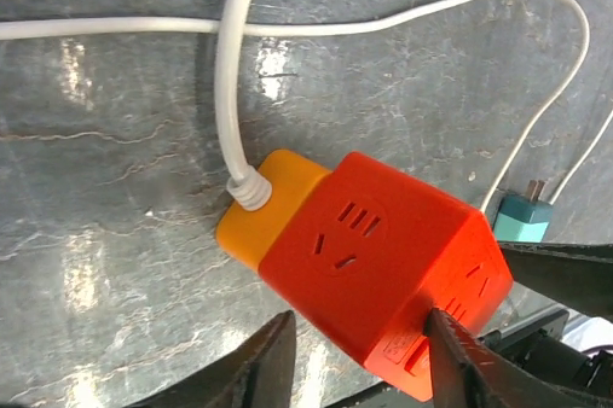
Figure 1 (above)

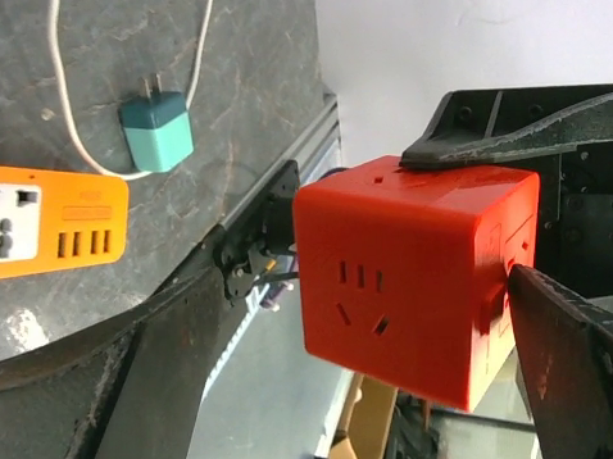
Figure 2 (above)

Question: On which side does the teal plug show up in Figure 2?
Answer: Left.

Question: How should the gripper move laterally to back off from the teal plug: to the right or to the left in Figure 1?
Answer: Left.

